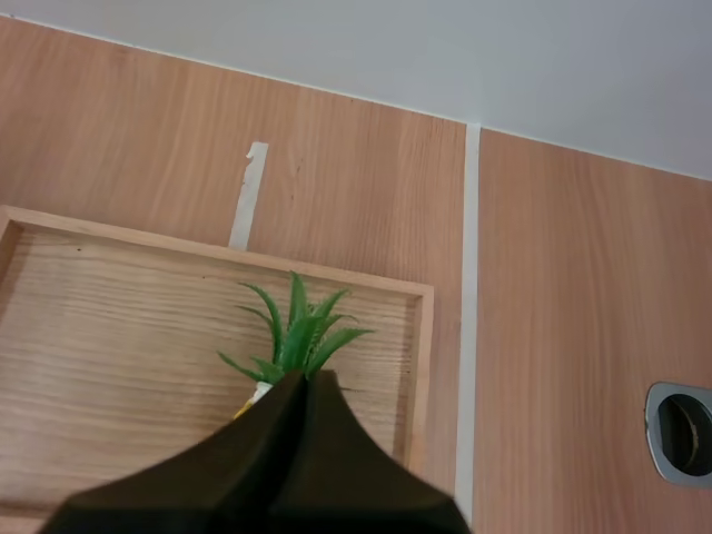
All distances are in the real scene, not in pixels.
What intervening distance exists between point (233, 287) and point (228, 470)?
21.6 centimetres

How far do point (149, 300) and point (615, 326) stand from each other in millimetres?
326

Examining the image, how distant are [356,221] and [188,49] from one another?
17.8cm

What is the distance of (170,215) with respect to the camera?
0.930ft

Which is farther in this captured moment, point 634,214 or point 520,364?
point 634,214

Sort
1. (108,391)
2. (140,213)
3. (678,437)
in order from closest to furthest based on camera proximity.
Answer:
(108,391) → (140,213) → (678,437)

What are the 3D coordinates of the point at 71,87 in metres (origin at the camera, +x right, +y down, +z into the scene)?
(-0.200, -0.128, 0.297)

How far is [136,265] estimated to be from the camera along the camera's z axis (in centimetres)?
26.1

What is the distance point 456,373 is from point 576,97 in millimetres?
216

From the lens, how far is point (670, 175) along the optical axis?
14.92 inches

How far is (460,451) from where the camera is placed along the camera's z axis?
0.273 metres

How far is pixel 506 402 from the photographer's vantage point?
28.8 centimetres

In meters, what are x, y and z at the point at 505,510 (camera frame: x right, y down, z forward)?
(0.092, 0.149, 0.267)

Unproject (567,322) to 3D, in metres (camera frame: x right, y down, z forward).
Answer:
(0.154, 0.037, 0.315)

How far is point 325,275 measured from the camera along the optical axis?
26.7 centimetres

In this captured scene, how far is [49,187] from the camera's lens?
274 millimetres

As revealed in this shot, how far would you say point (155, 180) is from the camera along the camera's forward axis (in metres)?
0.288

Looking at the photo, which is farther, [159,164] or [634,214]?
[634,214]

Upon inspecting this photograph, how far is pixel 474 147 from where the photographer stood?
34.7 cm

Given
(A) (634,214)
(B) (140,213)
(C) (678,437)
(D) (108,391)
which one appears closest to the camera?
(D) (108,391)

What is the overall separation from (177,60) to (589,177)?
0.341 metres

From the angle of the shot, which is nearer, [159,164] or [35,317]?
[35,317]

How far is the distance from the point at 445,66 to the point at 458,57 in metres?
0.012
